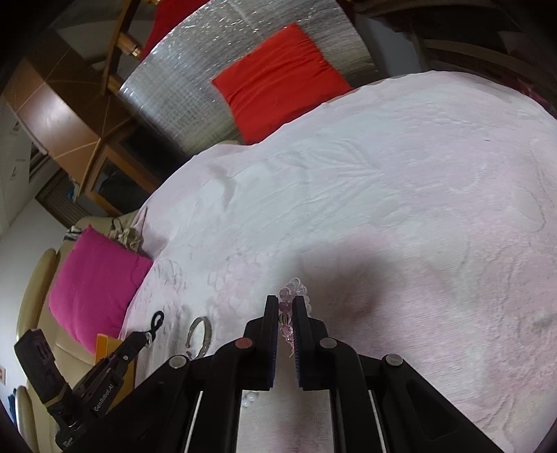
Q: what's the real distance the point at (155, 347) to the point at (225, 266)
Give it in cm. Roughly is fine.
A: 21 centimetres
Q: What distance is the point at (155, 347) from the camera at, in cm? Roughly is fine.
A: 29 centimetres
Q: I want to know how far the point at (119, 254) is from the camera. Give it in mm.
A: 528 millimetres
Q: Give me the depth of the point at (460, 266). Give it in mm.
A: 117 millimetres
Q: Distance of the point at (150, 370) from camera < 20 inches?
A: yes
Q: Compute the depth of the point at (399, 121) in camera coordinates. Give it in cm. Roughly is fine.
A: 24 centimetres
